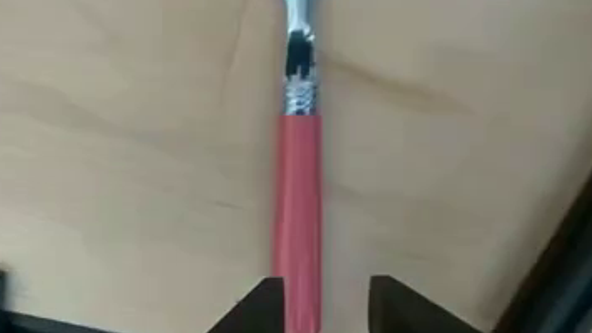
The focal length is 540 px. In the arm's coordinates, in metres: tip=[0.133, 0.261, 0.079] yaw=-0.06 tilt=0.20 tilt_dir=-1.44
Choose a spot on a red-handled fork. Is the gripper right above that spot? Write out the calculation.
Red-handled fork: pixel (300, 153)
Where the gripper would land: (294, 129)
Gap right in the image ≈ 0.001 m
Gap up in the image ≈ -0.008 m
Image right, in the arm's axes = (cos(yaw), sin(yaw)) = (cos(-0.06), sin(-0.06)) = (0.998, -0.060)
Image up, in the arm's axes = (-sin(yaw), cos(yaw)) = (0.060, 0.998)
Move = gap right × image right + gap up × image up = 0.001 × (0.998, -0.060) + (-0.008) × (0.060, 0.998) = (0.001, -0.008) m
Target = tip + move = (0.133, 0.261) + (0.001, -0.008) = (0.134, 0.253) m
Length of the move = √(0.001² + (-0.008)²) = 0.008 m
Lined up (within 0.02 m)? 0.008 < 0.02, so yes
